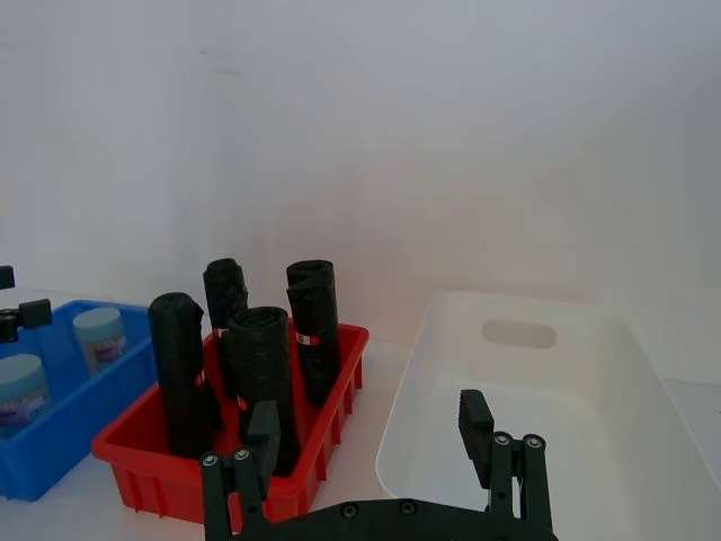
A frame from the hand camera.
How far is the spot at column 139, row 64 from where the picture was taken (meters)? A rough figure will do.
Close to 0.58 meters.
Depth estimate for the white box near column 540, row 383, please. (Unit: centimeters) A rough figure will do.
I'd estimate 50 centimeters.
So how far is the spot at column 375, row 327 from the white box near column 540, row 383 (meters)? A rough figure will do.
0.23 meters or so.
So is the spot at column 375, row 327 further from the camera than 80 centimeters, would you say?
Nope.
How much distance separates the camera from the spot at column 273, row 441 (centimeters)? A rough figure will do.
15 centimeters from the camera.
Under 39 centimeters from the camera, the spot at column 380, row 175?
Nope.
